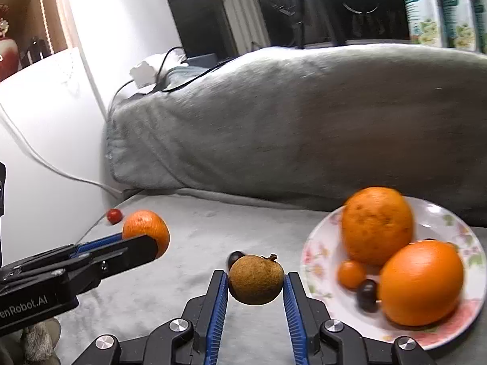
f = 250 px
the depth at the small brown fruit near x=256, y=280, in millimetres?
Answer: around 113 millimetres
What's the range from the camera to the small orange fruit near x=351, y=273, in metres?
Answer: around 0.199 metres
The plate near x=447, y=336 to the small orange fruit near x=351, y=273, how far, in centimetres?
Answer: around 10.3 centimetres
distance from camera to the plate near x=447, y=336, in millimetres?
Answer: around 115 millimetres
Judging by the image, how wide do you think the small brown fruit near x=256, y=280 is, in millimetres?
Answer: around 27 millimetres
